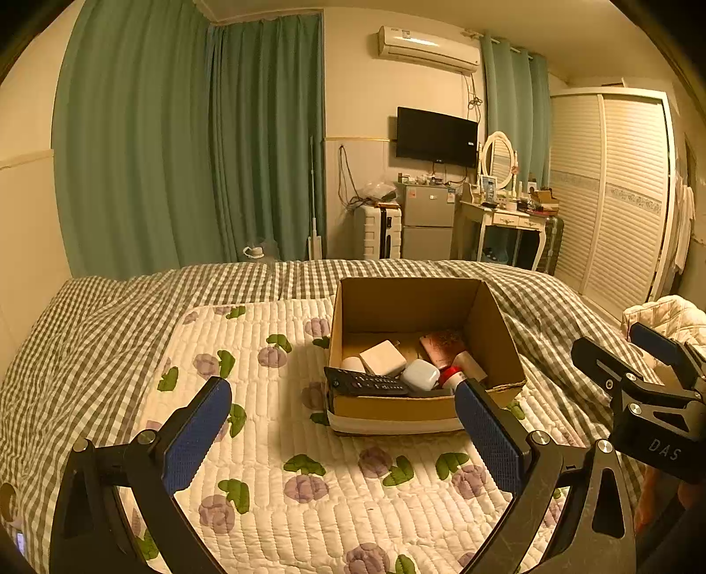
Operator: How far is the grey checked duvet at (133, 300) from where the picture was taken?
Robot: Close to 46.7 centimeters.
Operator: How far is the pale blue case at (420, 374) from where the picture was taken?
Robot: Close to 35.4 centimeters.
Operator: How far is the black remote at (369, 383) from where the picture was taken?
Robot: Close to 27.1 centimeters.
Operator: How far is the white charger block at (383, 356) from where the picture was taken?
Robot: Close to 37.1 centimeters.
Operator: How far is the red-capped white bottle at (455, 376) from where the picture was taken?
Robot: Close to 33.0 centimeters.
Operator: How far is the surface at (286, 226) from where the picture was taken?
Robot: Close to 217.5 centimeters.
